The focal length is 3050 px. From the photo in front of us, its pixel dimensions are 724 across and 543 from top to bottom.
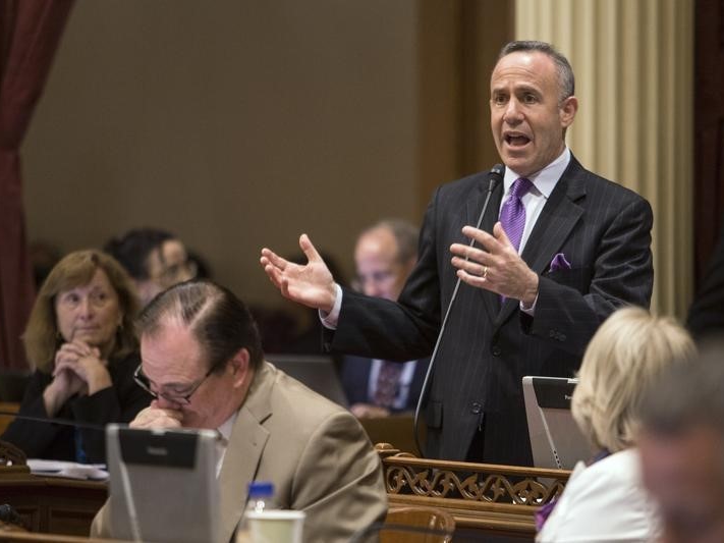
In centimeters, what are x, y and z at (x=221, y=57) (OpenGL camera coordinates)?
(-92, 141, -2008)

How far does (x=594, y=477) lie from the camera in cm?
514

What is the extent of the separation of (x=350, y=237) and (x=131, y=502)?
14.3m

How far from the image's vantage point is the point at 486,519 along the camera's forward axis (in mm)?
6784

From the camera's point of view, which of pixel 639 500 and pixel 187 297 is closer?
pixel 639 500

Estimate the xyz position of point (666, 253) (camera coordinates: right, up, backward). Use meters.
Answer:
(1.09, 0.07, -10.92)

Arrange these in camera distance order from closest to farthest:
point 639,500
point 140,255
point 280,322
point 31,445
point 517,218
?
point 639,500
point 517,218
point 31,445
point 140,255
point 280,322

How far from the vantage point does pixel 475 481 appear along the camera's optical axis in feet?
22.7

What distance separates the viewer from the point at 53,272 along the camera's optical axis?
10.6 meters

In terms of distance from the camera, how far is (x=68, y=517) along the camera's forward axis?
8.91 metres

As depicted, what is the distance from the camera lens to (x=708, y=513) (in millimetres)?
3020

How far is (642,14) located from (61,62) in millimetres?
9416

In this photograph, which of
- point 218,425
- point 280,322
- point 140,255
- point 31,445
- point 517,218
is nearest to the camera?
point 218,425

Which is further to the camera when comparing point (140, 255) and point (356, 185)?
point (356, 185)

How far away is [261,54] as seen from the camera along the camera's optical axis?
65.7ft

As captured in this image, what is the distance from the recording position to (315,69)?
65.1ft

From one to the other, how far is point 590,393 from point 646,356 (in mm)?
133

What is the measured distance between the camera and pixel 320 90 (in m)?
19.8

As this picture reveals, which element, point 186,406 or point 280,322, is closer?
point 186,406

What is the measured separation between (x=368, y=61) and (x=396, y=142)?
562mm

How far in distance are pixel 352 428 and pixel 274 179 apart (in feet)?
46.3

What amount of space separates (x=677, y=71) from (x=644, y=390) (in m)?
5.88

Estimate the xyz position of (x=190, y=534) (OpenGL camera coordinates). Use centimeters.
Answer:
(-29, -44, -514)
